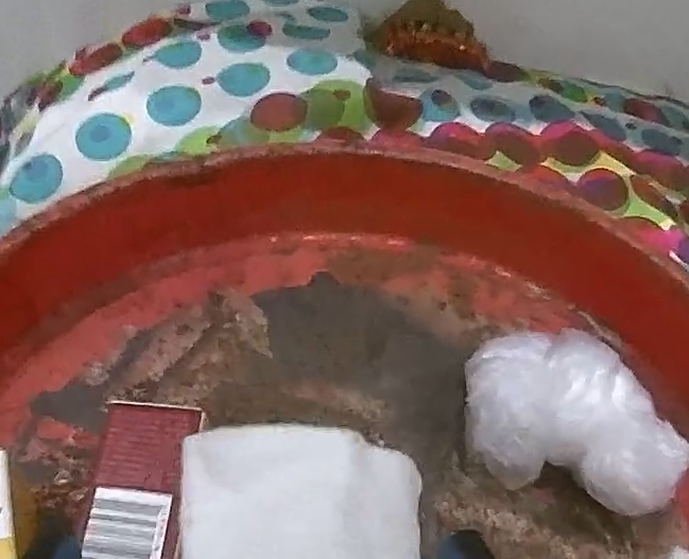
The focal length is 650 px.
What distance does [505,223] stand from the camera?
246 mm

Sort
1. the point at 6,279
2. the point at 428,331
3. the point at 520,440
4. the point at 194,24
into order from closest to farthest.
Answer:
the point at 520,440 < the point at 6,279 < the point at 428,331 < the point at 194,24

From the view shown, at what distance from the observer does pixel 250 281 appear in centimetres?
24.4

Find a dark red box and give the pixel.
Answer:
(135,513)

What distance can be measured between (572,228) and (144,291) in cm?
16.1

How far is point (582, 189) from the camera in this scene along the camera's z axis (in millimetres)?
300

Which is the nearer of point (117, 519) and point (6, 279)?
point (117, 519)

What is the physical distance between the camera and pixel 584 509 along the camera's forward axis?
192mm

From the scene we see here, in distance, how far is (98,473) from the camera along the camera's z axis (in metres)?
0.158

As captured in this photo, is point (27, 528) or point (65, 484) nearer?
point (27, 528)

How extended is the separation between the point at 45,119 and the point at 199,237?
0.391 ft

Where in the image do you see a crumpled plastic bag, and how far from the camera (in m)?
(569,421), 0.177 m

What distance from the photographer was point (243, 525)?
0.451 feet

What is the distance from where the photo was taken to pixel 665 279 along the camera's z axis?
8.45 inches

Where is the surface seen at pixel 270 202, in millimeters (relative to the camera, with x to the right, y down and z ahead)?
(-28, -30, 249)

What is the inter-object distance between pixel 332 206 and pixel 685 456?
0.156m

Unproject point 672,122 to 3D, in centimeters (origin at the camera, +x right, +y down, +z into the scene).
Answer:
(19.8, -9.9, 35.2)

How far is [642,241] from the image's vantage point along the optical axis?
22.3cm

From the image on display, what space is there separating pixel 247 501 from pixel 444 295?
0.129m
